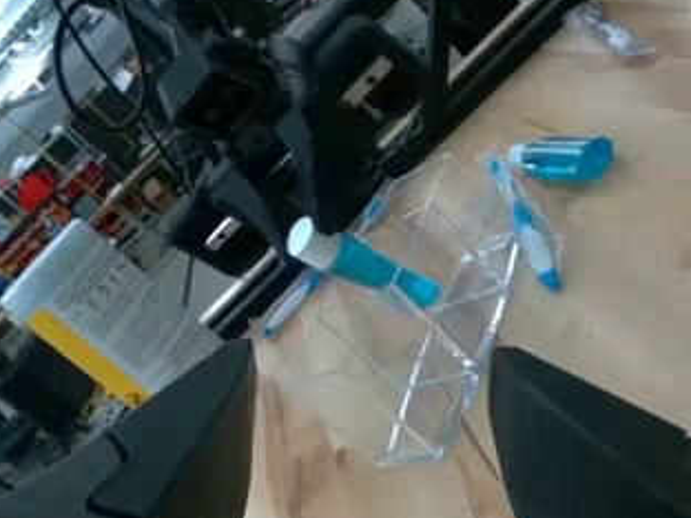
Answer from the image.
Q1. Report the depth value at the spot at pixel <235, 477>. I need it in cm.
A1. It's 9.2 centimeters away.

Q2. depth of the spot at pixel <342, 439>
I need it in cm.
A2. Roughly 37.2 centimeters.

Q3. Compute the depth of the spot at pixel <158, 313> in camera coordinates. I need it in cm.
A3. Its depth is about 66.8 centimeters.

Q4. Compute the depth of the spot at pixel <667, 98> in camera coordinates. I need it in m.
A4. Maybe 0.355 meters.

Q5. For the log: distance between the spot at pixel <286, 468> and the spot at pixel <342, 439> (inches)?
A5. Straight line: 1.5 inches.

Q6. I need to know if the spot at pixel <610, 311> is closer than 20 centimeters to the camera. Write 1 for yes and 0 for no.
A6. 0

